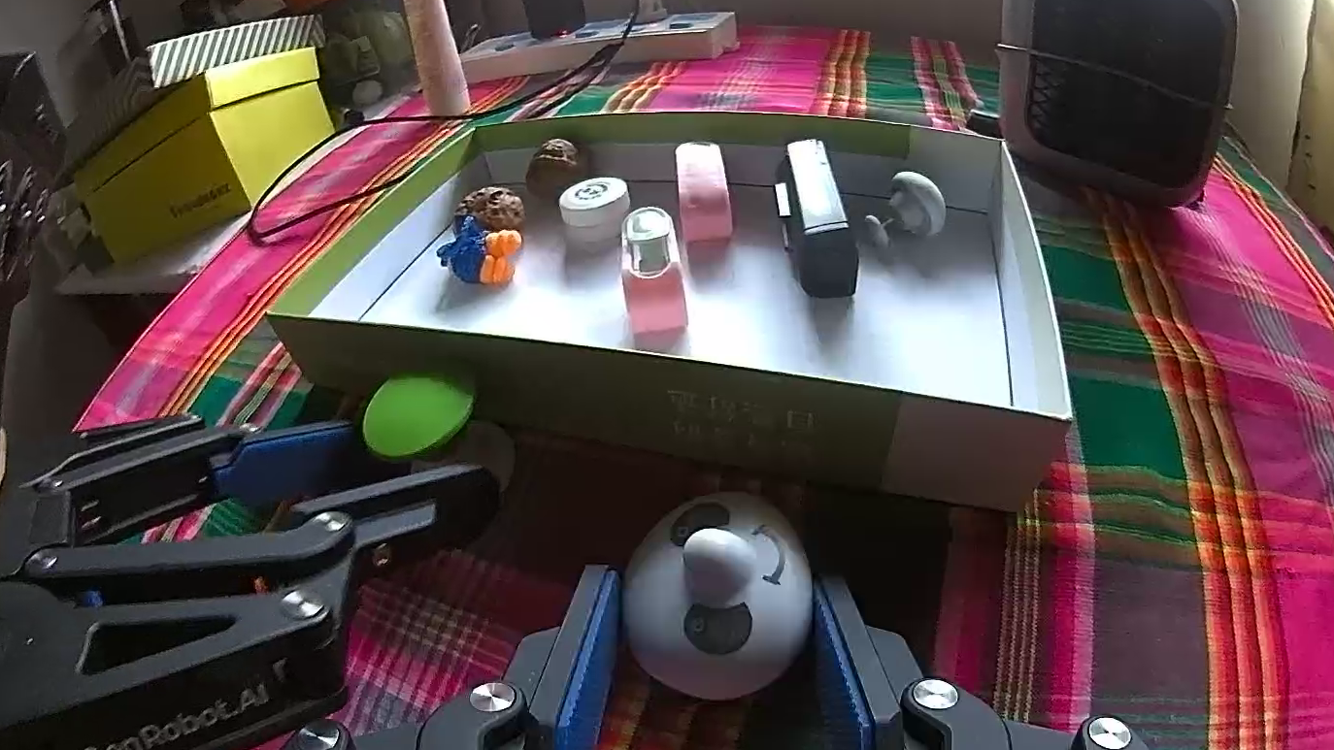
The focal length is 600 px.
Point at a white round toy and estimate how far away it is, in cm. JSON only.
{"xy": [717, 585], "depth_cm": 10.8}
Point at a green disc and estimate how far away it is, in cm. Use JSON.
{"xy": [416, 414], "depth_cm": 13.5}
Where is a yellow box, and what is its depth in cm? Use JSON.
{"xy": [270, 99], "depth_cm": 34.6}
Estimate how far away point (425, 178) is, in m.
0.230
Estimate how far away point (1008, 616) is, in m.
0.119
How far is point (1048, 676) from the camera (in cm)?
10.8
